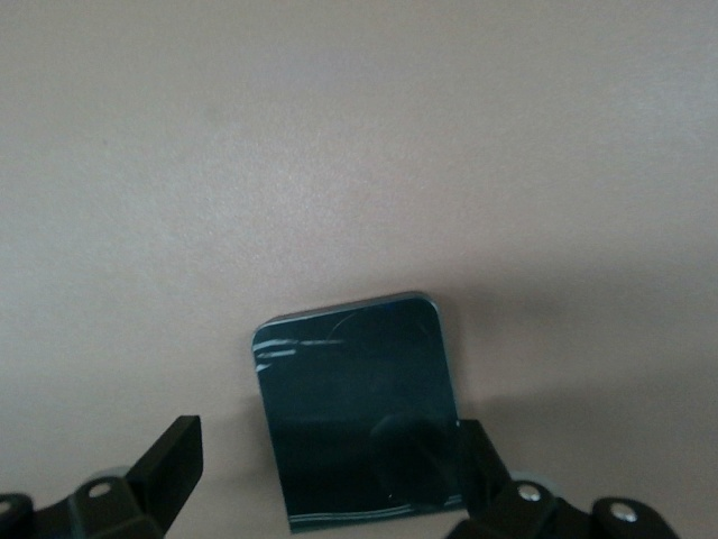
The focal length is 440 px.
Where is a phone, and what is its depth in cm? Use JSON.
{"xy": [357, 393], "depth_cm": 16.2}
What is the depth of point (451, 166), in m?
0.171
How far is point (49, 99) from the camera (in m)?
0.184
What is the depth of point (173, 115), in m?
0.179
